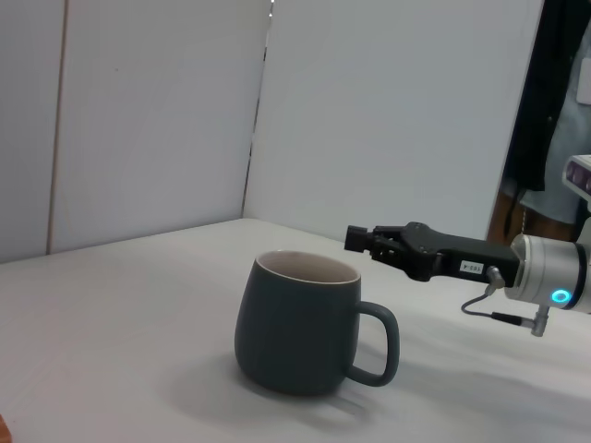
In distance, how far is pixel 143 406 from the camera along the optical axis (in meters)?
0.363

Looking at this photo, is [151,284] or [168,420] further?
[151,284]

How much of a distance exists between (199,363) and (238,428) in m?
0.088

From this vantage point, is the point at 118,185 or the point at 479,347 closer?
the point at 479,347

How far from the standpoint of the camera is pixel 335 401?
40.8 centimetres

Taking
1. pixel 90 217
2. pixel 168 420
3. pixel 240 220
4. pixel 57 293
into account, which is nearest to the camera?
pixel 168 420

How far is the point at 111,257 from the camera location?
651 mm

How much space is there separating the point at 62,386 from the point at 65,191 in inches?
12.20

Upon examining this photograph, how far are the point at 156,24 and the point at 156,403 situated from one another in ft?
1.610

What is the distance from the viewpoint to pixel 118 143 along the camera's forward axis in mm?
682

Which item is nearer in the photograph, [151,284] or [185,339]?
[185,339]

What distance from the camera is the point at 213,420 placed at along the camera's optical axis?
360 millimetres

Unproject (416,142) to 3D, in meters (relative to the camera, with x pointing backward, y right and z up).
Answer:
(-0.834, 0.187, 0.121)

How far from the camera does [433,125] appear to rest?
0.819 metres

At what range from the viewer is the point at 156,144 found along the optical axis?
0.742 m

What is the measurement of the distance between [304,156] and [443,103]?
0.769 ft

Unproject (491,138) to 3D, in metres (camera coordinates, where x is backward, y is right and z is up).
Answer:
(-0.785, 0.280, 0.118)

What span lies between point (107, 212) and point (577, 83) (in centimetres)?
98.7

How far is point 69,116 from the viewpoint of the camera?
61.0 centimetres

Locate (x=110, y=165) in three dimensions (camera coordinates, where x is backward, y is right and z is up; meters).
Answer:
(-0.679, -0.215, 0.070)

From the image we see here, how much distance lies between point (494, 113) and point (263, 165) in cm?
37.6

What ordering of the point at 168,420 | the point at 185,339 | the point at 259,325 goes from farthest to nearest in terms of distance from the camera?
the point at 185,339 > the point at 259,325 > the point at 168,420

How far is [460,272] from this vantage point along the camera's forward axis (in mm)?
450
